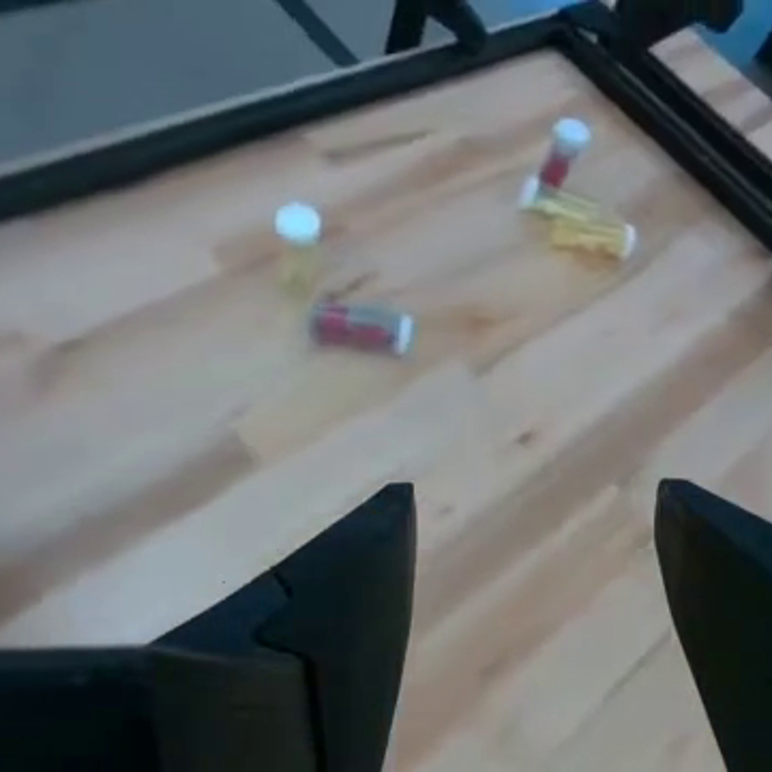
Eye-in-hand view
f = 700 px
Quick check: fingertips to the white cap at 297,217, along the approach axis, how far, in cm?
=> 33.0 cm
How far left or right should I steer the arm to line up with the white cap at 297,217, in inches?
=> Left 4.6 in
